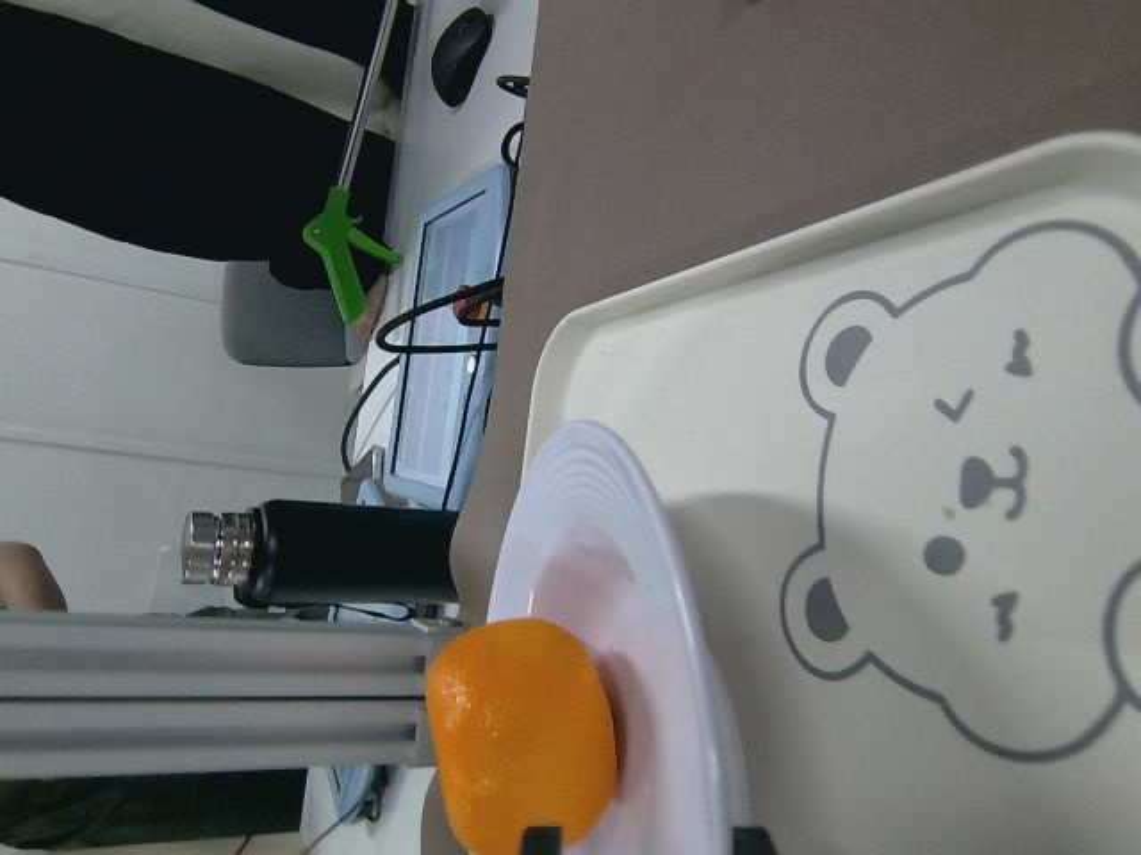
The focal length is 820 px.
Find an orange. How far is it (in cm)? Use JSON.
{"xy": [521, 722], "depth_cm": 23.3}
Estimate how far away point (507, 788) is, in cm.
22.9
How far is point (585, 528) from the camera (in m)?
0.26
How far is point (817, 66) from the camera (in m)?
0.26
